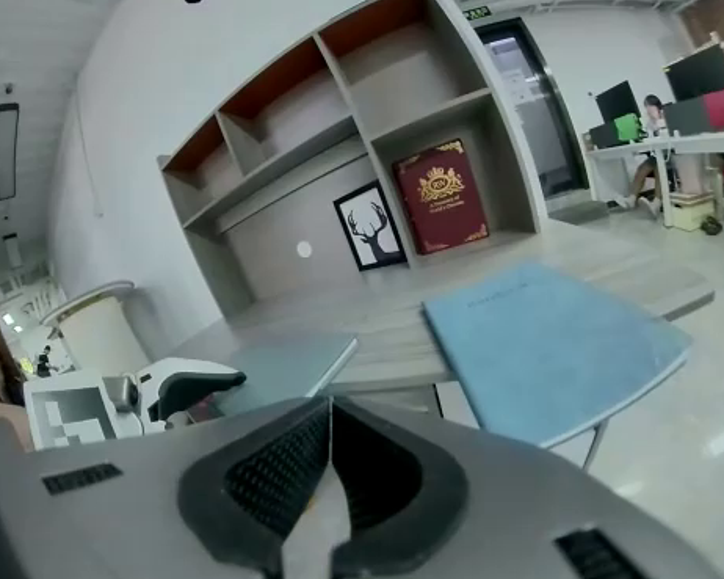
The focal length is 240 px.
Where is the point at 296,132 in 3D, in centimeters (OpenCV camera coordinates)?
(-16.9, -42.7, 55.4)

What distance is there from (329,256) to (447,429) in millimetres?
625

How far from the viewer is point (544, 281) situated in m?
0.219

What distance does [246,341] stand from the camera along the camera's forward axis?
1.400ft

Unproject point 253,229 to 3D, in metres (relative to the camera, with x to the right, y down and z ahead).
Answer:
(-0.348, -0.193, 0.699)

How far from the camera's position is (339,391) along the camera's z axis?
8.46 inches

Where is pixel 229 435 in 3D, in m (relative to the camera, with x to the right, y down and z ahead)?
(-0.039, 0.045, 0.059)

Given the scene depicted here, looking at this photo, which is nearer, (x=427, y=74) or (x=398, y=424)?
(x=398, y=424)

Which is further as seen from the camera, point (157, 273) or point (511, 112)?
point (157, 273)

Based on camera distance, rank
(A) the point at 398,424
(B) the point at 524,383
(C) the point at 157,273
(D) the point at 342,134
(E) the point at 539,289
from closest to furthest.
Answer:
(A) the point at 398,424 → (B) the point at 524,383 → (E) the point at 539,289 → (D) the point at 342,134 → (C) the point at 157,273

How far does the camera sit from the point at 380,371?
21.3cm

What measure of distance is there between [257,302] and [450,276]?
2.114ft

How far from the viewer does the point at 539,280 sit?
8.90 inches

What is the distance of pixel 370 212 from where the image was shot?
1.831ft

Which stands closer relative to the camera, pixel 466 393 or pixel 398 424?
pixel 398 424

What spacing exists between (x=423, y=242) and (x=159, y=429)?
55.9cm

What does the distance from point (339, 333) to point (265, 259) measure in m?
0.529

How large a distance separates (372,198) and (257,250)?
420mm

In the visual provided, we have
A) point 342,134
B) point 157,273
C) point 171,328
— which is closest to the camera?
point 342,134

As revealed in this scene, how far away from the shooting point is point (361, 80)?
467 mm

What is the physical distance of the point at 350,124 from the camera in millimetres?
442

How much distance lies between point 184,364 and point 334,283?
1.494ft

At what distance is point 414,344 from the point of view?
23.4cm
